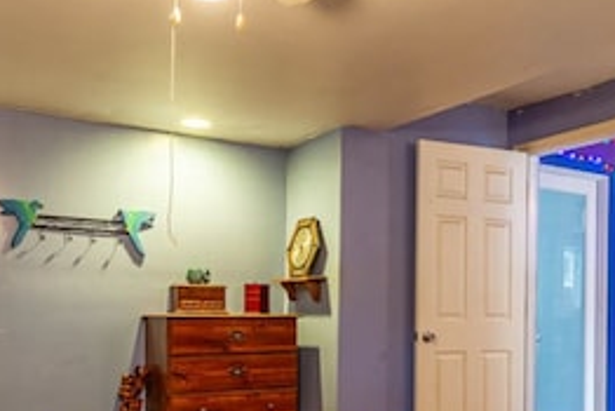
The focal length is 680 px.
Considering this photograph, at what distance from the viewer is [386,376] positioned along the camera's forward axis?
385cm

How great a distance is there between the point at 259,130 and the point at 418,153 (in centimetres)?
93

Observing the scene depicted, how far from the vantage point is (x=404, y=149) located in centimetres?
410

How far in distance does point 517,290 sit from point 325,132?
1520 mm

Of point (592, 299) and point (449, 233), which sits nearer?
point (449, 233)

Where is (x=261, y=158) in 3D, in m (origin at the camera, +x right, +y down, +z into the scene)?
(-0.27, -0.27, 4.40)

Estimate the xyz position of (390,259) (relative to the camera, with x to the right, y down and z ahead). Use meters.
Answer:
(0.50, 0.33, 3.97)

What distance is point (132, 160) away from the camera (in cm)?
405

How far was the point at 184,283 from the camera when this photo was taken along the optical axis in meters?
4.08

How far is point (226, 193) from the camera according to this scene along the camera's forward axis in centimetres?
425

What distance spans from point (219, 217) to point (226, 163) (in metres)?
0.34

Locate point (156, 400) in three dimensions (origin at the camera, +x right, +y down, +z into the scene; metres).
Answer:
(-0.82, 1.08, 3.71)

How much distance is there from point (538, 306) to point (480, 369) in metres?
0.97

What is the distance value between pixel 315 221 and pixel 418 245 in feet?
2.03

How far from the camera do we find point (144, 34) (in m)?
2.73

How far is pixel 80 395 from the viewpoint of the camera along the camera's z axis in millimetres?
3750

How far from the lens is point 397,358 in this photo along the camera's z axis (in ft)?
12.8

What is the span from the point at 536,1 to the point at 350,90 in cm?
111

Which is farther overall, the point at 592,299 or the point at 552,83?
the point at 592,299

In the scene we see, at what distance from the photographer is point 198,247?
162 inches
